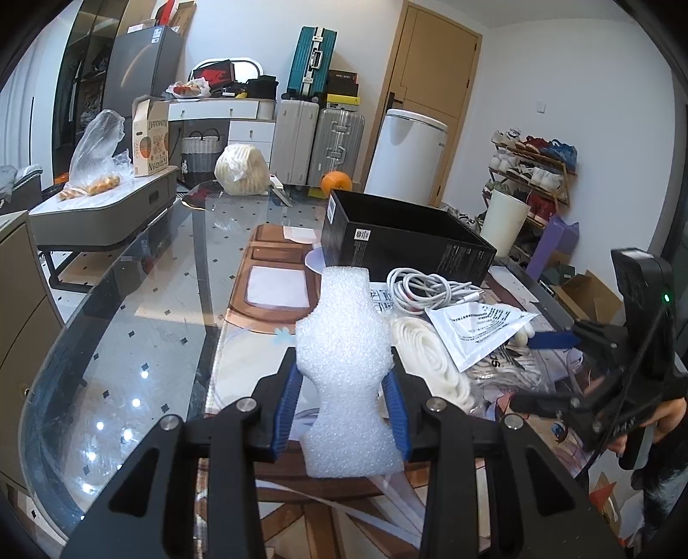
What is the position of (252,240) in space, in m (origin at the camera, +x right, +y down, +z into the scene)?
(-0.113, -0.057, 0.313)

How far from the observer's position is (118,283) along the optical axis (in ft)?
0.650

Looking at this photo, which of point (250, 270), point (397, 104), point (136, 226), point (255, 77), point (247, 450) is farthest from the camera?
point (397, 104)

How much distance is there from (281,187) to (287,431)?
1.757 feet

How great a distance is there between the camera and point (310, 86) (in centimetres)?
150.5

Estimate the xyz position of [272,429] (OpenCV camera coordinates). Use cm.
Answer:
(-2.1, 4.4, 7.0)

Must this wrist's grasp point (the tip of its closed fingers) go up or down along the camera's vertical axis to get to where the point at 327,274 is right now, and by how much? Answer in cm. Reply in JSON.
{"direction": "up", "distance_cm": 4.0}

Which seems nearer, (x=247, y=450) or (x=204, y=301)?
(x=247, y=450)

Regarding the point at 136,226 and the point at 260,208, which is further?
the point at 136,226

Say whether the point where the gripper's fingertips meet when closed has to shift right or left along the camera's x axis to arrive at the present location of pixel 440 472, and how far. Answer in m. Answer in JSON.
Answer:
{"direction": "right", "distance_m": 0.024}

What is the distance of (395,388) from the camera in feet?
0.292

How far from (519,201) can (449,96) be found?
8.188 ft

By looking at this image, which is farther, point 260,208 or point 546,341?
point 260,208

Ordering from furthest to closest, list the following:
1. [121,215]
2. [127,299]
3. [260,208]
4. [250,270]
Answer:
[121,215] > [260,208] > [250,270] > [127,299]

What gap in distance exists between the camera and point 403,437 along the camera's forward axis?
7.2 centimetres

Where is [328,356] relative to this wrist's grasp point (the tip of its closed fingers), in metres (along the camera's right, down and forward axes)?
(-0.005, -0.008, -0.032)

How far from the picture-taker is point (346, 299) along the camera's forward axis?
113mm

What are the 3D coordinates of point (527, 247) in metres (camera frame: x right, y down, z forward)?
(1.200, -0.246, 1.402)

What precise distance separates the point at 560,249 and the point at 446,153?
1.709m

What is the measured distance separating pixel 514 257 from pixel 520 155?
73.8cm

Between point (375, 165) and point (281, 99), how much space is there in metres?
1.591

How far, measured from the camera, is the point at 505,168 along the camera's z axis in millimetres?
1443

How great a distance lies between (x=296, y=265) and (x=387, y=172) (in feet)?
1.043

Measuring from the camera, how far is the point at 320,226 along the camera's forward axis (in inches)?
15.56

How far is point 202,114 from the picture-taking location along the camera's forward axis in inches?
56.01

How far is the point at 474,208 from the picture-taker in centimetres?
216.9

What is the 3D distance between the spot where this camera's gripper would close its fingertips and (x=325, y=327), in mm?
32
